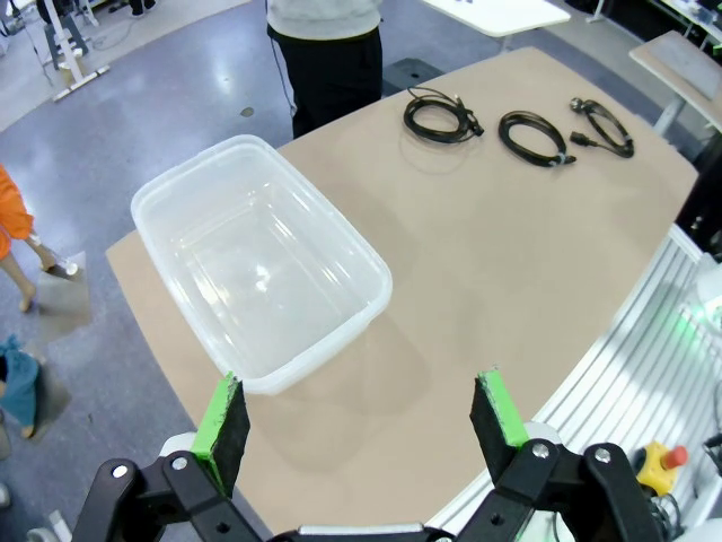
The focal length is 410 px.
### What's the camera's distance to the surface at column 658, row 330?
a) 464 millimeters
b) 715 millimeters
b

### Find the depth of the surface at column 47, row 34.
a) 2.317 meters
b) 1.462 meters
a

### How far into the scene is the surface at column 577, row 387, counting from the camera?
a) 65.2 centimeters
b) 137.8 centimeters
a

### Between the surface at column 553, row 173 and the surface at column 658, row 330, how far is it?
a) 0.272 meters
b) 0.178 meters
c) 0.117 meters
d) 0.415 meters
d

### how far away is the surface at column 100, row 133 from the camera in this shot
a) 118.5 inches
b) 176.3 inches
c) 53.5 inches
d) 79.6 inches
d

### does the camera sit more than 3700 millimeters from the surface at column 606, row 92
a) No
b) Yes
a

